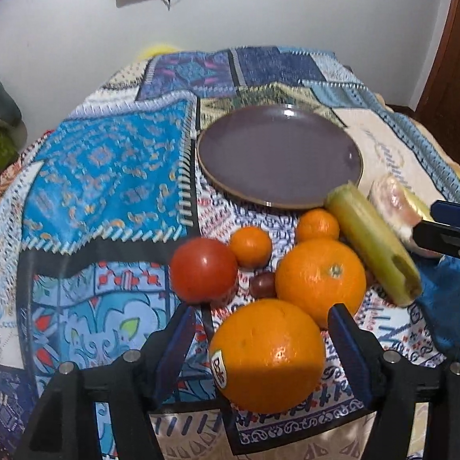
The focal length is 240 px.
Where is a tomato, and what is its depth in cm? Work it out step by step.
Location: (203, 267)
Endpoints: (169, 270), (237, 270)
Apparent size = 237 - 169 = 68 px
Real size ≈ 4.7 cm
Distance from the camera = focal length * real size / apparent size = 240 * 4.7 / 68 = 16.6 cm
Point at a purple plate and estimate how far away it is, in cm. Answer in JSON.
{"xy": [276, 155], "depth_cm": 27.2}
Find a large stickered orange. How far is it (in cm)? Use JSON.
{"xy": [267, 353], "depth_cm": 10.7}
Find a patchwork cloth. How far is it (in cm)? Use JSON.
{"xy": [85, 231], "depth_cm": 19.9}
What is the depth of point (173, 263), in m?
0.158
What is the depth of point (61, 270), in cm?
17.8
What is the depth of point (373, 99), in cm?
45.4
